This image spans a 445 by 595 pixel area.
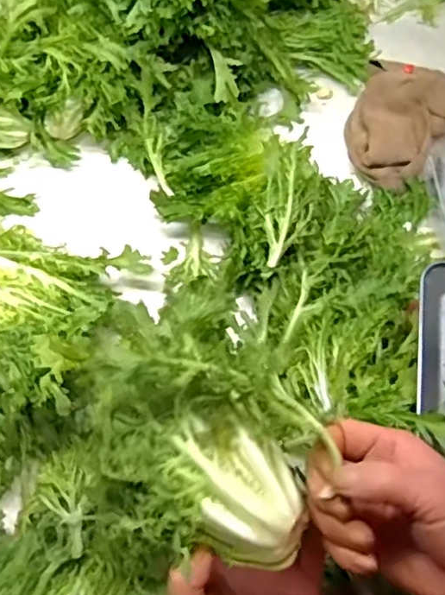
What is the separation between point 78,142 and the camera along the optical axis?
753 mm

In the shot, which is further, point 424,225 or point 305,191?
point 424,225

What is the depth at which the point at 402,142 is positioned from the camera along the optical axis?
69.5 cm

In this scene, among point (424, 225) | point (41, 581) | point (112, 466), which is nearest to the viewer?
point (112, 466)

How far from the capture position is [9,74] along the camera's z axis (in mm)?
687

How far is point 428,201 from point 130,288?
370 mm

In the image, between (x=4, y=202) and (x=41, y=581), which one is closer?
(x=41, y=581)

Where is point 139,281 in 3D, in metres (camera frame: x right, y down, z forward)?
(-0.096, -0.022, 0.677)

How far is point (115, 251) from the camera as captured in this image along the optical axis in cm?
69.5

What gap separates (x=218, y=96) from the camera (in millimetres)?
702

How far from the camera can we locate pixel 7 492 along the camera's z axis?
59.3 centimetres

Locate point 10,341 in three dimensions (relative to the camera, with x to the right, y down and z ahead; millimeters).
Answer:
(-198, 39, 556)

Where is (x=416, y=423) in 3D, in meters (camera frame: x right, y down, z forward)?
(0.157, 0.099, 0.474)

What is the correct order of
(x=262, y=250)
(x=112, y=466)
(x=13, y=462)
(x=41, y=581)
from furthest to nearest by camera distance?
1. (x=262, y=250)
2. (x=13, y=462)
3. (x=41, y=581)
4. (x=112, y=466)

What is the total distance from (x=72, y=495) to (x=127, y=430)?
0.600 feet

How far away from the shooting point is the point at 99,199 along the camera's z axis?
733 millimetres

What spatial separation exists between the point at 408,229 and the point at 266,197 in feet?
0.643

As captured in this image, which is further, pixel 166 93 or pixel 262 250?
pixel 166 93

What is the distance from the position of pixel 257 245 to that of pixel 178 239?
0.124 metres

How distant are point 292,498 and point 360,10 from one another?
0.754 m

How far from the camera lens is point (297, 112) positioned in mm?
757

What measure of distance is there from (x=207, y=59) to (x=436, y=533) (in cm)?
58.4

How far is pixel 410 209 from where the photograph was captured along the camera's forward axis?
27.27 inches
